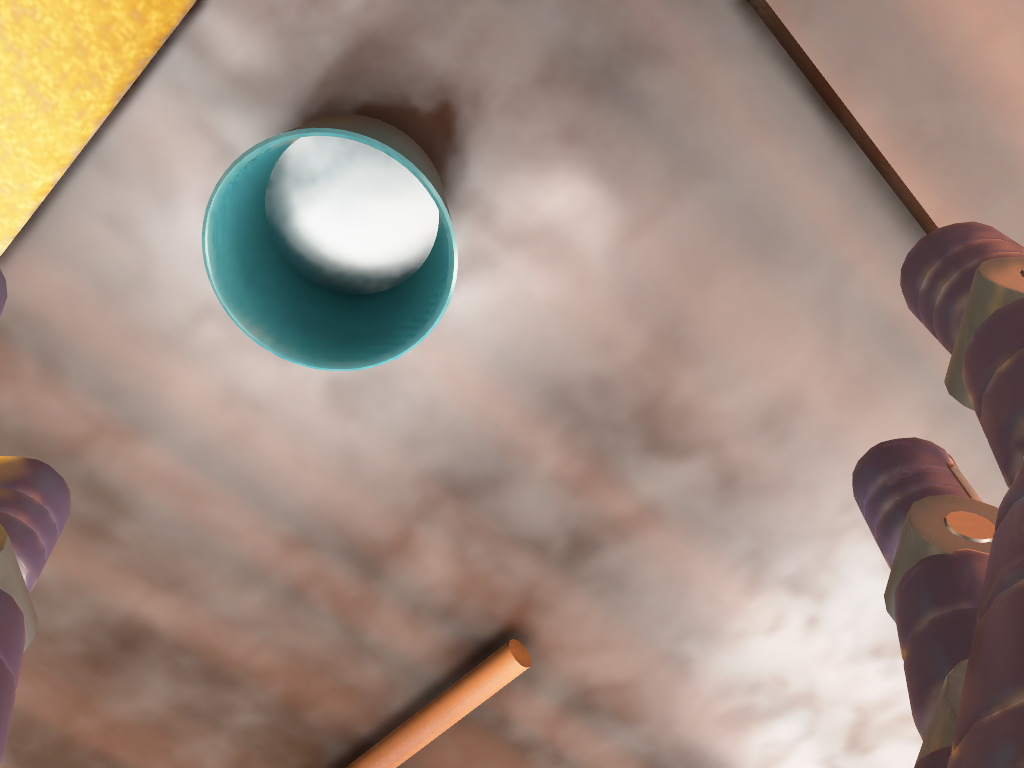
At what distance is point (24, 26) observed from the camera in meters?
0.236

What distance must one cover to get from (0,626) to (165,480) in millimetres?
208

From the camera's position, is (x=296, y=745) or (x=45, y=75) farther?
(x=296, y=745)

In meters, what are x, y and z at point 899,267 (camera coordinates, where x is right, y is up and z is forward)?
(0.140, 0.042, 0.295)

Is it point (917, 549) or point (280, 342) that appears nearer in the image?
point (917, 549)

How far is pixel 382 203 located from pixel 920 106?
0.170m

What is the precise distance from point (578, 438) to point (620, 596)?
0.276ft

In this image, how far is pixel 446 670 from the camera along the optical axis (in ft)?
1.229

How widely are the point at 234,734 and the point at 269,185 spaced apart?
267 mm

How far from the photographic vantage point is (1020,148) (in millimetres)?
257

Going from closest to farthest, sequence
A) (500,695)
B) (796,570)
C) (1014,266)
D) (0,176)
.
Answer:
1. (1014,266)
2. (0,176)
3. (796,570)
4. (500,695)

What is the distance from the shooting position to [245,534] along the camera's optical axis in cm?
33.5

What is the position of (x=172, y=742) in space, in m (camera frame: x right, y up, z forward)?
(-0.161, -0.170, 0.388)

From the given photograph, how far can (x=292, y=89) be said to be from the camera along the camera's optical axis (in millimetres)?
258

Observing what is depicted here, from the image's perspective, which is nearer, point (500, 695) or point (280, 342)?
point (280, 342)

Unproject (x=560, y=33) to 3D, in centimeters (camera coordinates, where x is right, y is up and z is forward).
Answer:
(1.5, 10.9, 25.4)

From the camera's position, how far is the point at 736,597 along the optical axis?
14.27 inches

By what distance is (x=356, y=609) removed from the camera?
0.356m

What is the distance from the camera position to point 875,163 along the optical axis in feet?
0.896

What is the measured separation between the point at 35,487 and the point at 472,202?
167mm

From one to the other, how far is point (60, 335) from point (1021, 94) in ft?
1.074

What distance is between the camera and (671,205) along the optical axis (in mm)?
280

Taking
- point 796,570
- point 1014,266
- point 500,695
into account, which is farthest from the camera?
point 500,695
